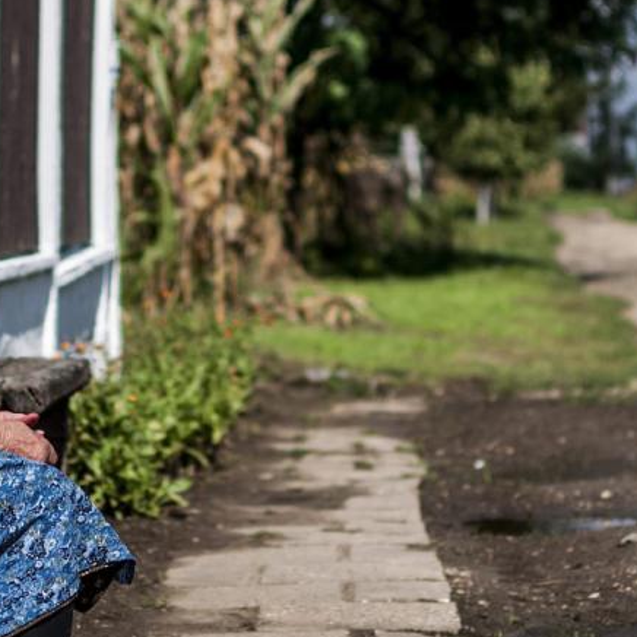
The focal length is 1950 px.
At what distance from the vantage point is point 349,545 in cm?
751

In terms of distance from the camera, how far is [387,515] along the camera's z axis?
8239 mm

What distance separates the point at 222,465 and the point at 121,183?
521cm

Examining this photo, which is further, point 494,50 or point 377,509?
point 494,50

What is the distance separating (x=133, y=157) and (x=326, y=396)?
113 inches

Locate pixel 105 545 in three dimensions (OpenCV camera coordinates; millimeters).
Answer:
(-427, 457, 3900)

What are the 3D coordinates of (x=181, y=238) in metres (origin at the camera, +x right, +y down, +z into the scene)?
(-1.03, -0.60, 14.62)

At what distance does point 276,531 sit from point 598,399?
15.6 feet

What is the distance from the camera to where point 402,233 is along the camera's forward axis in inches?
1078

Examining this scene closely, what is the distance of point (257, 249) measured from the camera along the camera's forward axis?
56.1 feet

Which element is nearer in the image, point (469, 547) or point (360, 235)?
point (469, 547)

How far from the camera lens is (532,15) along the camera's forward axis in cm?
2371

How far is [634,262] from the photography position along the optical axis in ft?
104

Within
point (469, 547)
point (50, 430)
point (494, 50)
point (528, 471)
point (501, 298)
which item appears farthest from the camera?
point (494, 50)

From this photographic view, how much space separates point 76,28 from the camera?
11587 millimetres

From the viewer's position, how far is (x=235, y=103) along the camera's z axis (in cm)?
1569

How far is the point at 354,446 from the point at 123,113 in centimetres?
490

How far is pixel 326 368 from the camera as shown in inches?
537

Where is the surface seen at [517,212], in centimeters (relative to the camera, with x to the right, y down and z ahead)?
(646, -343, 6317)

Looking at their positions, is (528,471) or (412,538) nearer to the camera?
(412,538)

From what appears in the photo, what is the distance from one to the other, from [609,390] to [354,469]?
363 centimetres

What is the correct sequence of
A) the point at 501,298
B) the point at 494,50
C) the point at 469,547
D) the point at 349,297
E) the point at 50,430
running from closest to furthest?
the point at 50,430 → the point at 469,547 → the point at 349,297 → the point at 501,298 → the point at 494,50

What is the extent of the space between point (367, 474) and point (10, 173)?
88.5 inches
